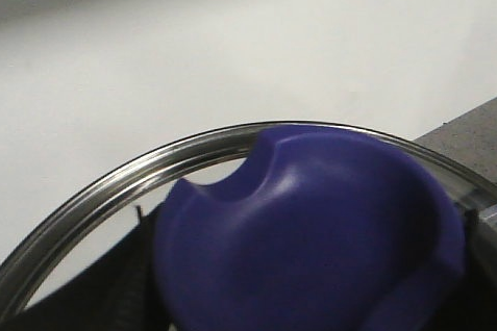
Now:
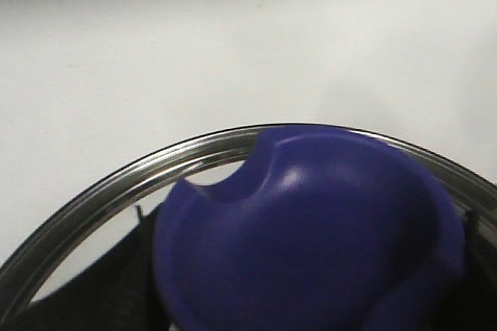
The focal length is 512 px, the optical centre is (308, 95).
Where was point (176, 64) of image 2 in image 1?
out of view
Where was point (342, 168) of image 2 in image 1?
moved
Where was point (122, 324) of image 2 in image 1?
on the gripper
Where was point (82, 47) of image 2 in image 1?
out of view
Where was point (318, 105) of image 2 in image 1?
[129, 150]
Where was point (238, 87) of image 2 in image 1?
[27, 153]
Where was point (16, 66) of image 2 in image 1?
out of view
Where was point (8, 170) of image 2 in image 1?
out of view
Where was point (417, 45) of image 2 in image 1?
[219, 69]
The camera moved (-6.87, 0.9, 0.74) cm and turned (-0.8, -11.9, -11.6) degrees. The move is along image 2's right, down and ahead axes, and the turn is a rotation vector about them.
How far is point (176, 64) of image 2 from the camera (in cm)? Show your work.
In image 1: out of view, so can't triangulate
Depth by eye ≈ 36.4 cm
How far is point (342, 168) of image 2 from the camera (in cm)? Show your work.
In image 1: it moved, so can't triangulate
Depth by eye ≈ 11.9 cm
